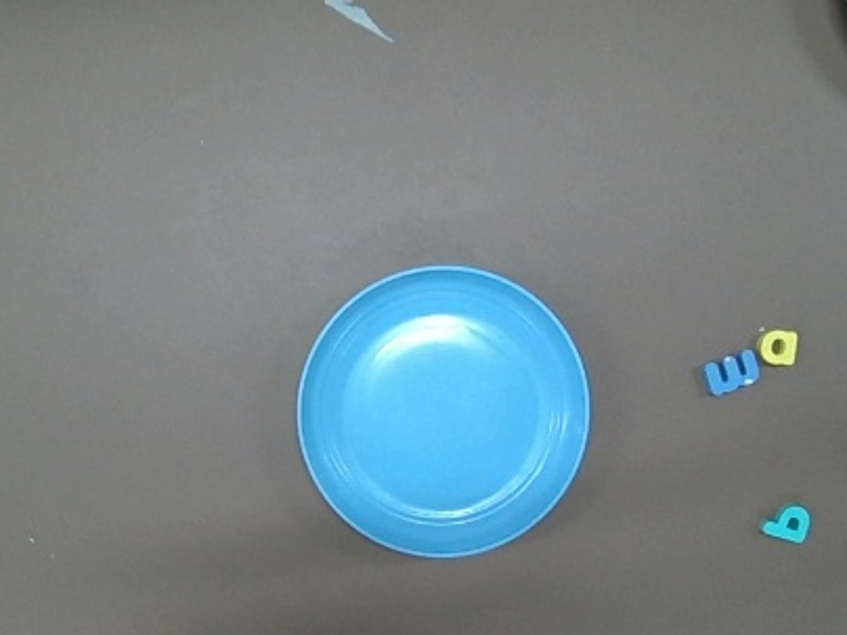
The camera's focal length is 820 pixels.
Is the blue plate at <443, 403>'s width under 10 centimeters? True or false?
False
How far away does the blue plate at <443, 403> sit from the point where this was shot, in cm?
56.4 centimeters
